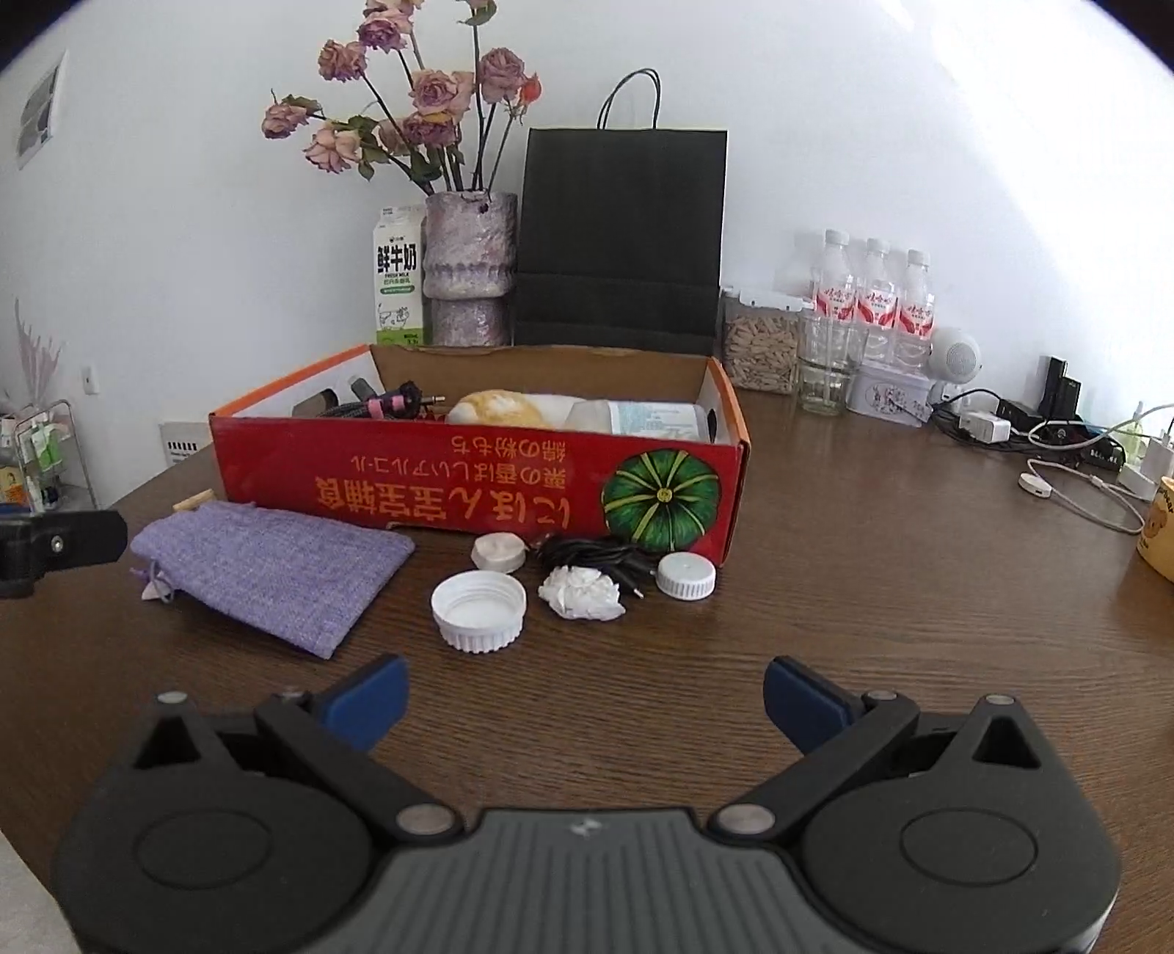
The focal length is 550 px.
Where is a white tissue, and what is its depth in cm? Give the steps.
Pixel: (577, 594)
Edges: (538, 591), (618, 596)
Apparent size = sqrt((618 - 538)**2 + (596 - 591)**2) = 80 px
Real size ~ 3.7 cm
Distance = focal length * real size / apparent size = 550 * 3.7 / 80 = 25.4 cm
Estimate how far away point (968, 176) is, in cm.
51.1
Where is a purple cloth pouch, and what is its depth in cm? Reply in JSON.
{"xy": [299, 577], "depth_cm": 23.7}
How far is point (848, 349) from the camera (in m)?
0.57
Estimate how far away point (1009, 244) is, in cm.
53.8
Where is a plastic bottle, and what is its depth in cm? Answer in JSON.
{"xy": [915, 319], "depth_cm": 59.9}
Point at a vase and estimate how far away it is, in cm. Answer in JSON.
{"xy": [470, 230], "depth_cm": 60.7}
